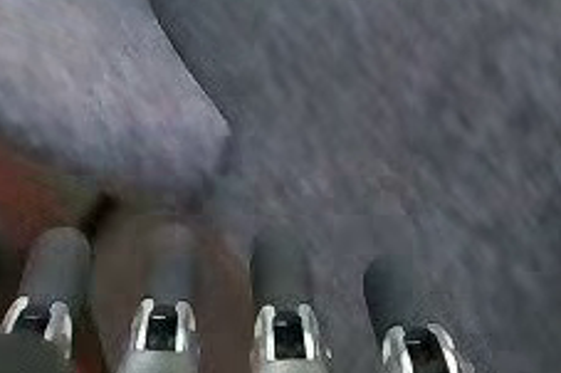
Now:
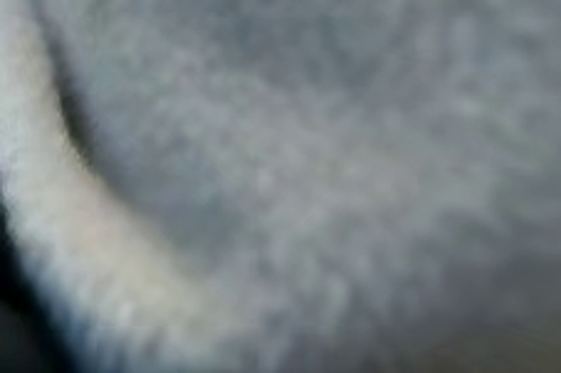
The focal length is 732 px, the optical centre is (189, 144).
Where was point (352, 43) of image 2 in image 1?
out of view
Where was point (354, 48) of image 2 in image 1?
out of view
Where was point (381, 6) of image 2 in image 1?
out of view
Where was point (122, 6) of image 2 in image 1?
out of view
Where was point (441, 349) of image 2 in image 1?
out of view
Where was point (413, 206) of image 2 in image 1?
out of view
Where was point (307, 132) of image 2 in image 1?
out of view
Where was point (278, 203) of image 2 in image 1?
out of view
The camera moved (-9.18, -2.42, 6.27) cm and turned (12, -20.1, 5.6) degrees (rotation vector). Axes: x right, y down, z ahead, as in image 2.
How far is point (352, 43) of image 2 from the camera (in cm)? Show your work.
In image 1: out of view, so can't triangulate
Depth by eye ~ 6.2 cm
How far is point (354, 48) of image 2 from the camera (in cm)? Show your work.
In image 1: out of view, so can't triangulate
Depth by eye ~ 6.2 cm
